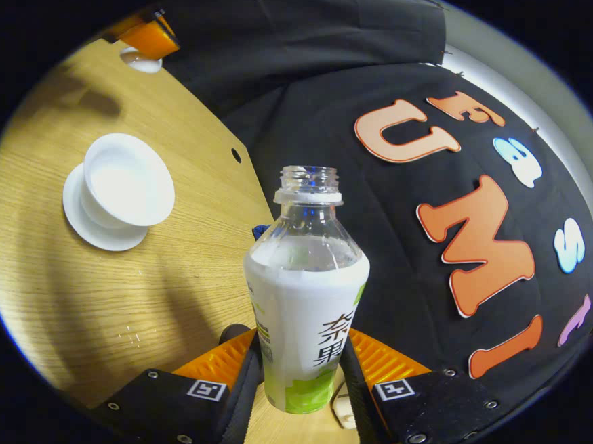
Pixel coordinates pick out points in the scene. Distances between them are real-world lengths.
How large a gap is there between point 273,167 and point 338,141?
0.199 metres

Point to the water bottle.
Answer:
[305,304]

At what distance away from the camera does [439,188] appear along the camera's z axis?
42.4cm

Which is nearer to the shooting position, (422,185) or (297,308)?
(297,308)

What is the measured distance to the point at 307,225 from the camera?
9.0 centimetres

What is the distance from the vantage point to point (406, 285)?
0.387 meters

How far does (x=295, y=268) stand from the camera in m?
0.078

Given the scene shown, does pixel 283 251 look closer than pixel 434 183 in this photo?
Yes

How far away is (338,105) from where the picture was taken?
0.606 meters

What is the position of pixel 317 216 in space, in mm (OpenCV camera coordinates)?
(9, -2, 91)

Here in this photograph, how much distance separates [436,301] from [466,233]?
180 mm

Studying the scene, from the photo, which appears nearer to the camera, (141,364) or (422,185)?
(141,364)

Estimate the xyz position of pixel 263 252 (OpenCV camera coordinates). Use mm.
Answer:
(-13, 14, 86)

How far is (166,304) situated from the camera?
0.521 feet

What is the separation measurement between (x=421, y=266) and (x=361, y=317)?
17.8cm

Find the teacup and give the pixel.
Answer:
(128, 183)

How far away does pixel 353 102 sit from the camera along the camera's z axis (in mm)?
597

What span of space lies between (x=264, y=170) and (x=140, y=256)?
483 millimetres

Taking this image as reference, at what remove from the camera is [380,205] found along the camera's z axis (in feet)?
1.514
